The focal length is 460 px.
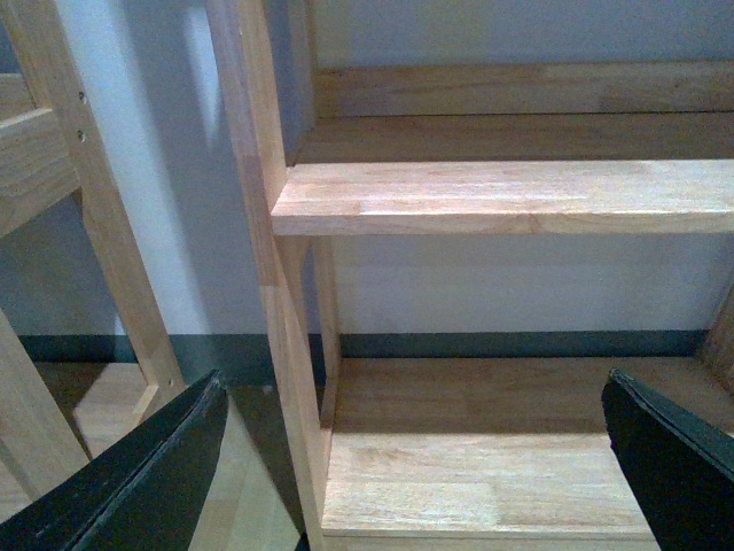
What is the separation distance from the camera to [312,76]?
1.762 ft

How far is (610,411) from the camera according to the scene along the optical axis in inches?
3.72

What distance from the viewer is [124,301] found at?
0.658 metres

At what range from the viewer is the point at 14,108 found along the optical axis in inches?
20.46

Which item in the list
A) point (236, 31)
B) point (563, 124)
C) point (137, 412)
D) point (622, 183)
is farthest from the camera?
point (137, 412)

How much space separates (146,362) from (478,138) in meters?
0.608

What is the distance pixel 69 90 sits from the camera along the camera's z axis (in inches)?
20.83

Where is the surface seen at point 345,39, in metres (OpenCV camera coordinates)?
(-0.027, -0.293, 0.551)

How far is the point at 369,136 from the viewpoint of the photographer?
0.499 meters

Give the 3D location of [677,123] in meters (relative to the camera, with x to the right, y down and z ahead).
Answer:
(0.354, -0.180, 0.517)

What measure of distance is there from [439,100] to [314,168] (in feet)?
0.739

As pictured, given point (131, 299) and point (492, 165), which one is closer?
point (492, 165)

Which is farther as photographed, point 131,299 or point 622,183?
point 131,299

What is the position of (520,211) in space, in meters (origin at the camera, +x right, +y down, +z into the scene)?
(0.110, -0.050, 0.330)

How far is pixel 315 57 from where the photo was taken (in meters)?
0.547

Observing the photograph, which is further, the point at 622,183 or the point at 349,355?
the point at 349,355

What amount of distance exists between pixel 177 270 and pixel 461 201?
1.812 ft

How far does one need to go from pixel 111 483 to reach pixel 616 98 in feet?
2.094

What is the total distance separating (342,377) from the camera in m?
0.775

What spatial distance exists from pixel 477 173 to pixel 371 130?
169 millimetres

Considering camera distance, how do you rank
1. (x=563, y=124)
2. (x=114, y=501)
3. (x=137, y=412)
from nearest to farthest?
(x=114, y=501), (x=563, y=124), (x=137, y=412)

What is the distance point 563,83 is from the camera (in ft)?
1.771

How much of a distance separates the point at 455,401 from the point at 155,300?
50.9 centimetres
